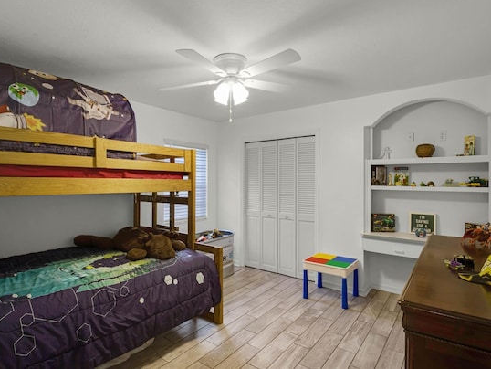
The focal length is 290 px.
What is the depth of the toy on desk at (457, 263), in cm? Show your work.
Edges: (444, 262), (474, 263)
Actual size ≈ 15.2 cm
Size in the image = √((474 − 444)² + (263 − 262)²) = 30 px
Distance from the camera = focal length × actual size ÷ size in the image = 290 × 15.2 ÷ 30 = 146.9 cm
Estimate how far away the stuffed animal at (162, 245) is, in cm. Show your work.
Edges: (144, 248), (174, 248)
Actual size ≈ 27.7 cm
Size in the image = 174 − 144 = 30 px
Distance from the camera = focal length × actual size ÷ size in the image = 290 × 27.7 ÷ 30 = 267.8 cm
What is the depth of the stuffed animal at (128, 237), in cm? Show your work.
Edges: (112, 242), (148, 235)
Actual size ≈ 37.3 cm
Size in the image = √((148 − 112)² + (242 − 235)²) = 37 px
Distance from the camera = focal length × actual size ÷ size in the image = 290 × 37.3 ÷ 37 = 292.4 cm
